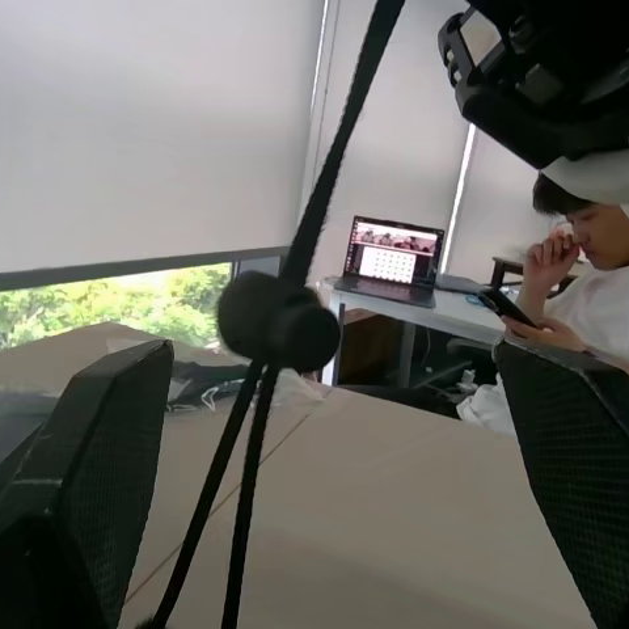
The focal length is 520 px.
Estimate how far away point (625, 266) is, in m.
0.91
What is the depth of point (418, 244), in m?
1.51
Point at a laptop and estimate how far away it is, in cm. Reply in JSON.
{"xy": [393, 256], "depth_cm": 153.1}
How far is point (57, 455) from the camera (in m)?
0.06
